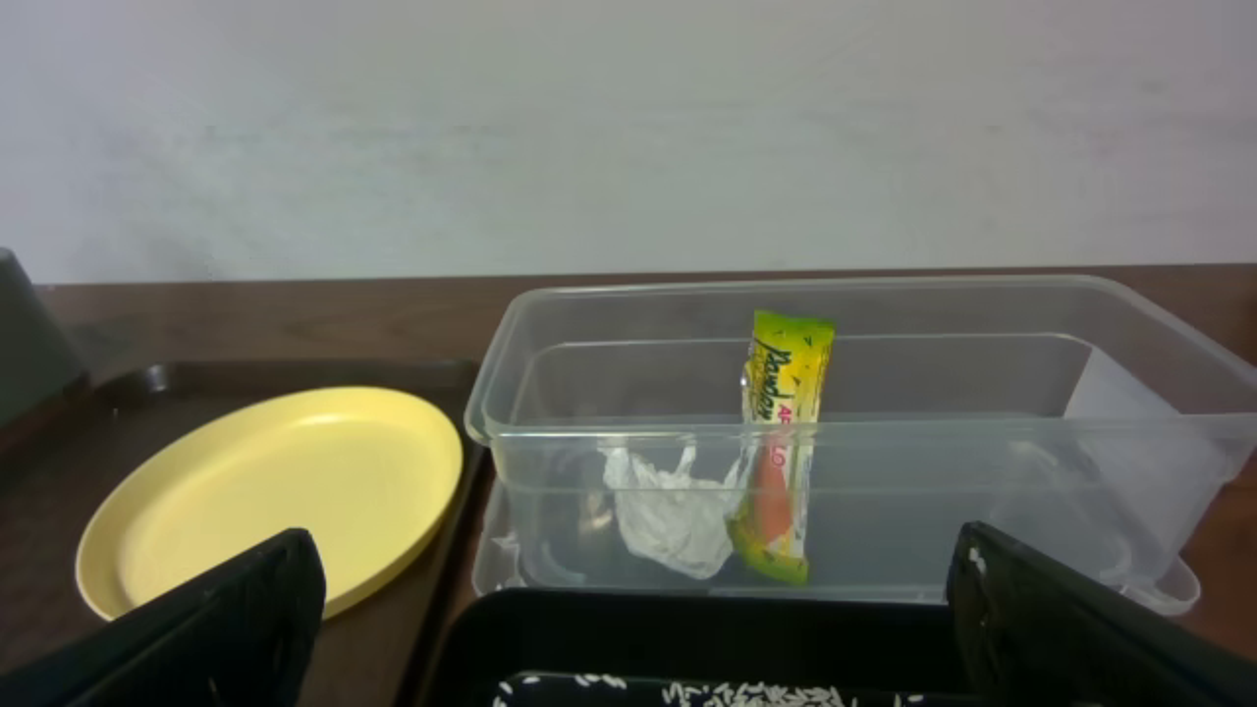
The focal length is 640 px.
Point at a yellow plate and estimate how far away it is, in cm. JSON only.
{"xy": [334, 460], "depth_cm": 38.2}
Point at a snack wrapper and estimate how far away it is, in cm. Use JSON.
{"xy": [792, 344], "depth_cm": 32.6}
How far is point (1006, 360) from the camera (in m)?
0.354
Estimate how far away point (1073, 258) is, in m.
0.588
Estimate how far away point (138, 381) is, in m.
0.457
